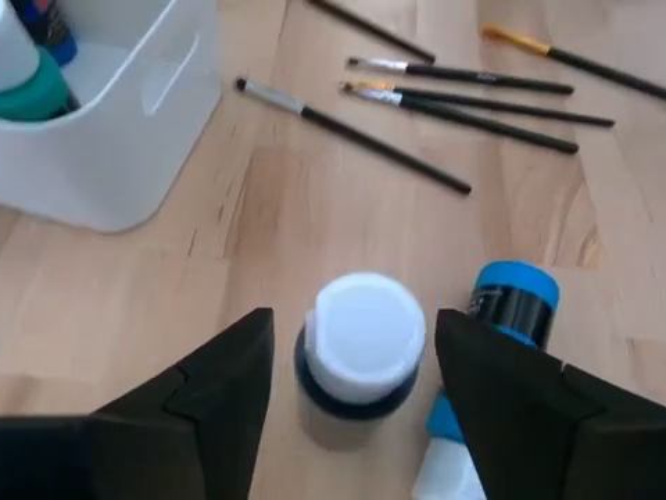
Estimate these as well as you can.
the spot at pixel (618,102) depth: 0.283 meters
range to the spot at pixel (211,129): 0.256 meters
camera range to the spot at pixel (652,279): 0.222 meters
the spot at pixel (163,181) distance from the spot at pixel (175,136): 0.023 meters
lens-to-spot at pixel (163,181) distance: 0.223 meters
